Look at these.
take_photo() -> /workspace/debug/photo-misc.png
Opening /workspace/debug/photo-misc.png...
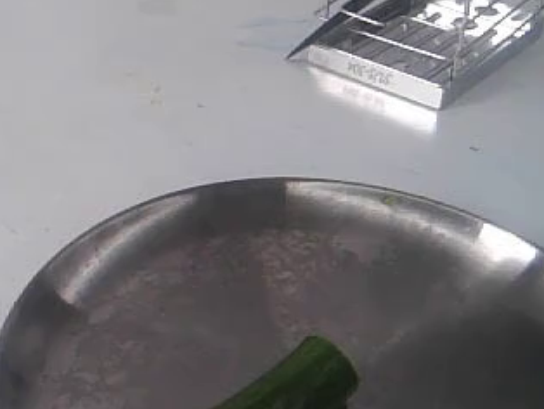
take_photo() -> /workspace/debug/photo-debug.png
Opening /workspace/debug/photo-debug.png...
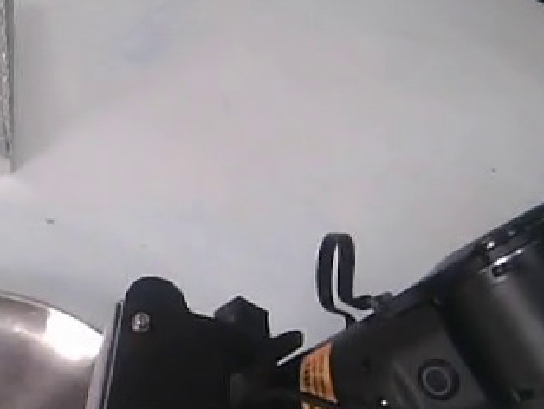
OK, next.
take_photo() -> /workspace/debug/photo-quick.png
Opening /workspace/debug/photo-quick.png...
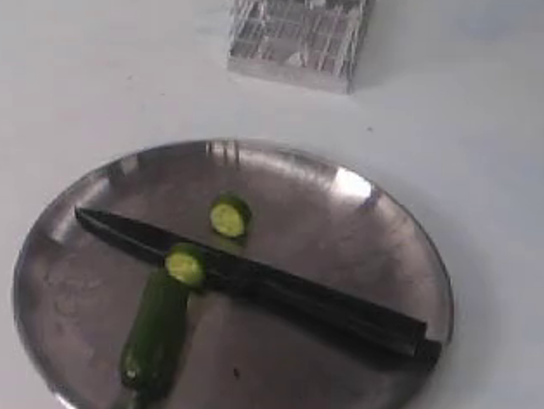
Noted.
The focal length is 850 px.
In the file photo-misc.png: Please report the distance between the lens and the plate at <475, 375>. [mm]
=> 346
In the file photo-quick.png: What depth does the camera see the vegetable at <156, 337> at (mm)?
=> 457
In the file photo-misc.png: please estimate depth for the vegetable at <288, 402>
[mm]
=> 302
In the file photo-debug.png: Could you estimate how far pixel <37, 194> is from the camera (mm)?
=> 534
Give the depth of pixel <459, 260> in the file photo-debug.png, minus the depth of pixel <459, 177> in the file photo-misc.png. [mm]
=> -209
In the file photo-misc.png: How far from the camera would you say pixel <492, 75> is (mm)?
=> 588
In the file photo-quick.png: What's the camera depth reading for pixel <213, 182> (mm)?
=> 578
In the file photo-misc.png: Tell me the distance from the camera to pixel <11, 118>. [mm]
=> 493
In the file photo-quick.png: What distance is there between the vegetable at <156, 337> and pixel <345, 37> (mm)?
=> 359
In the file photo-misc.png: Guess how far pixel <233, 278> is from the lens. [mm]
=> 374
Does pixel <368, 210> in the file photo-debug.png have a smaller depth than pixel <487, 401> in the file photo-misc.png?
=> Nope
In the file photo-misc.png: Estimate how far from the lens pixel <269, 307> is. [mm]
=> 365
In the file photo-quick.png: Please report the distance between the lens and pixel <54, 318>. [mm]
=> 483
